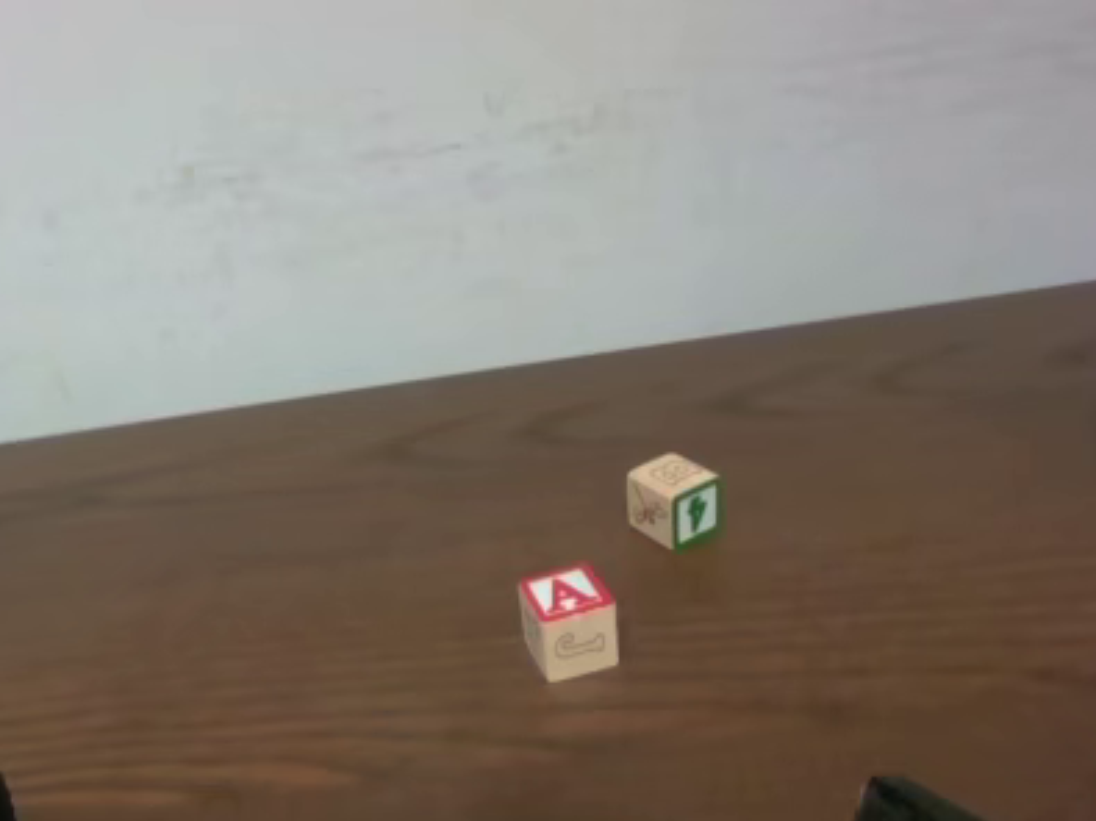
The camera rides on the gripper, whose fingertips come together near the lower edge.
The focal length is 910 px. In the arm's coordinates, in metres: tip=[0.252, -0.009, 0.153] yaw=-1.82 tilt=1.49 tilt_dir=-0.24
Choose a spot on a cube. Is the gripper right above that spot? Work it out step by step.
Cube: at (567, 597)
Going straight down, the gripper lands: below the image
Offset right in the image ≈ 0.036 m
Offset up in the image ≈ 0.212 m
Image right, in the arm's axes = (cos(yaw), sin(yaw)) = (cos(-1.82), sin(-1.82)) = (-0.247, -0.969)
Image up, in the arm's axes = (-sin(yaw), cos(yaw)) = (0.969, -0.247)
Move = offset right × image right + offset up × image up = 0.036 × (-0.247, -0.969) + 0.212 × (0.969, -0.247) = (0.197, -0.087) m
Goal = tip + move = (0.252, -0.009) + (0.197, -0.087) = (0.449, -0.096) m
Length of the move = √(0.197² + (-0.087)²) = 0.215 m
Lined up (within 0.02 m)? 0.215 ≥ 0.02, so no
